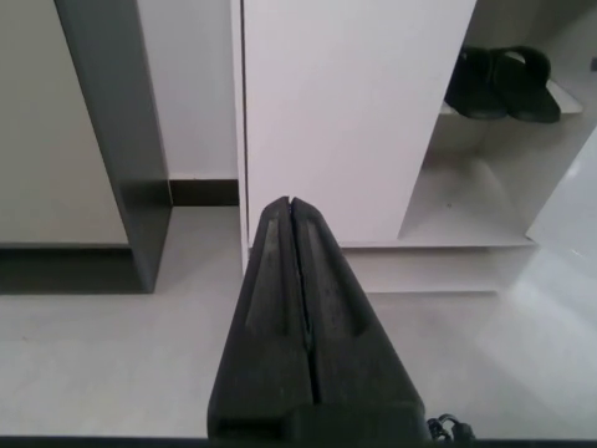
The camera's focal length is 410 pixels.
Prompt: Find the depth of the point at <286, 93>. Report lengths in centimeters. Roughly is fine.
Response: 56 cm

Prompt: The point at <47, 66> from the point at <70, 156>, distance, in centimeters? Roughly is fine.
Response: 14 cm

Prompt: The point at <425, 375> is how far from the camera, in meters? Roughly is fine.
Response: 0.78 m

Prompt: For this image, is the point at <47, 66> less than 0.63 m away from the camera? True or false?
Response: true

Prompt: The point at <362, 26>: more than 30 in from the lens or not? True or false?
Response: false

